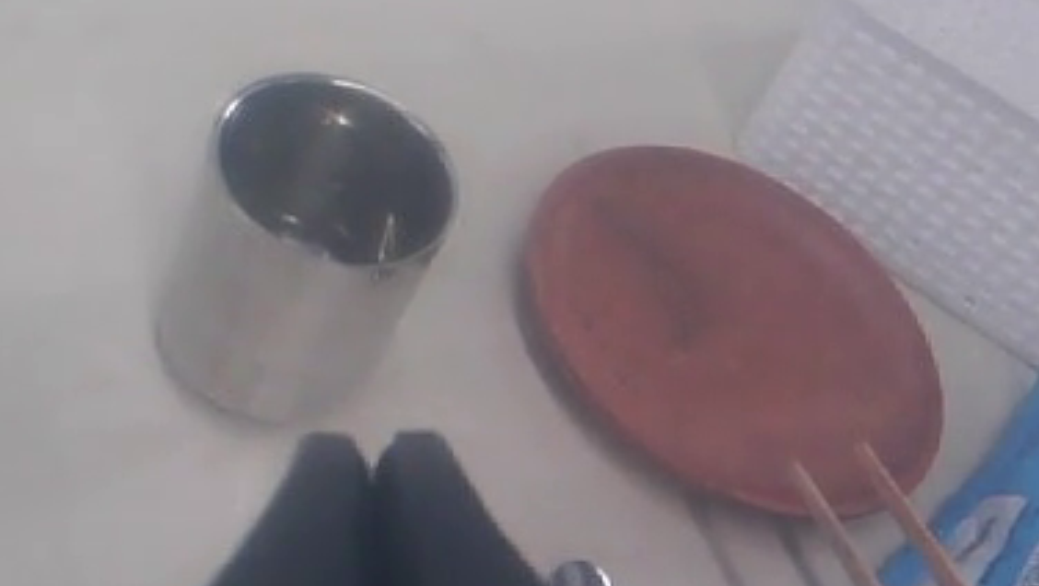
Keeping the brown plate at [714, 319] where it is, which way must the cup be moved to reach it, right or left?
right

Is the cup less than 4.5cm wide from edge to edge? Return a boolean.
False

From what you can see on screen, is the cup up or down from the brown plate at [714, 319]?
up

